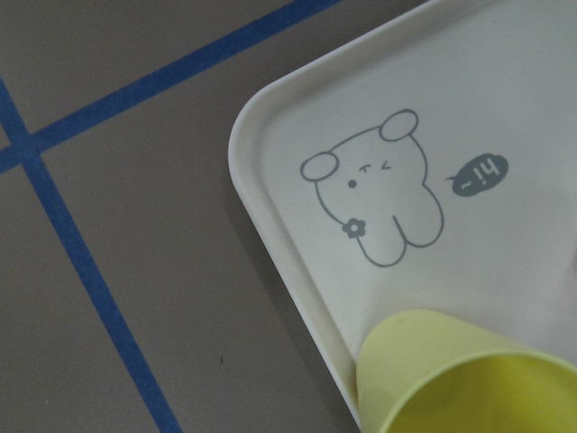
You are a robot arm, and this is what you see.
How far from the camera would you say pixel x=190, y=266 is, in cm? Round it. About 20 cm
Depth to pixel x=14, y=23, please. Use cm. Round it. About 19 cm
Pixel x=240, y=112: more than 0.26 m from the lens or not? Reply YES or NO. NO
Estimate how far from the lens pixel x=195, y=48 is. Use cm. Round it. About 20 cm
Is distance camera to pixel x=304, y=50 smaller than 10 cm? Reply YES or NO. NO
